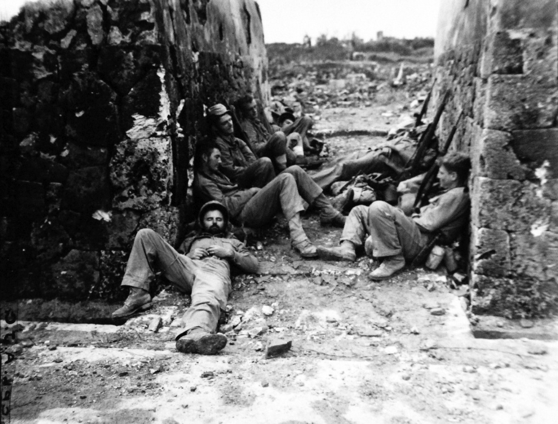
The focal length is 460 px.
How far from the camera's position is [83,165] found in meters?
3.85

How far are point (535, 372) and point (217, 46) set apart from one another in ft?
15.5

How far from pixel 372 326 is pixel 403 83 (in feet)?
32.8

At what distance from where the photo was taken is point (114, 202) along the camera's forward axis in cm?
394

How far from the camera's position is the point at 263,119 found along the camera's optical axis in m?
7.34

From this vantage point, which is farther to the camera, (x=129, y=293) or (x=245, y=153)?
(x=245, y=153)

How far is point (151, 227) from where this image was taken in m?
4.00

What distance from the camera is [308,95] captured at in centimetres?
1204

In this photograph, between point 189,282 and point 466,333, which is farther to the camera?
point 189,282

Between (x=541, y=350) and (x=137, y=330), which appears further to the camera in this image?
(x=137, y=330)

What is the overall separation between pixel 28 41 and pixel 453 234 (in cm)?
387

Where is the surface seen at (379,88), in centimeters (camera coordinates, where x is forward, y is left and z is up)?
(1228, -268, 331)

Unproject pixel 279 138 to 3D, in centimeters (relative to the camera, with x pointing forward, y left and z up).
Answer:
(568, 0, 90)

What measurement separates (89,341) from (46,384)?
651 mm

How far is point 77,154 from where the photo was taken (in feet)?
12.6

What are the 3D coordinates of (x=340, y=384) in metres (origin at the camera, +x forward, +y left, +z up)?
(2.71, -0.36, -1.01)

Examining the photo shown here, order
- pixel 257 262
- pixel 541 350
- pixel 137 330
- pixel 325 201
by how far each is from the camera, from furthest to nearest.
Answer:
pixel 325 201
pixel 257 262
pixel 137 330
pixel 541 350

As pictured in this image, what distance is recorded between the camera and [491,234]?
3.31 metres

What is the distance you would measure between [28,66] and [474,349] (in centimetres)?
399

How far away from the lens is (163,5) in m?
3.83

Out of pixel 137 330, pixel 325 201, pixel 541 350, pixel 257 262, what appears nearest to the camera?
pixel 541 350

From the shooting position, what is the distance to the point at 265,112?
787 cm

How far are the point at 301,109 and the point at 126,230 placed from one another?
7501 millimetres
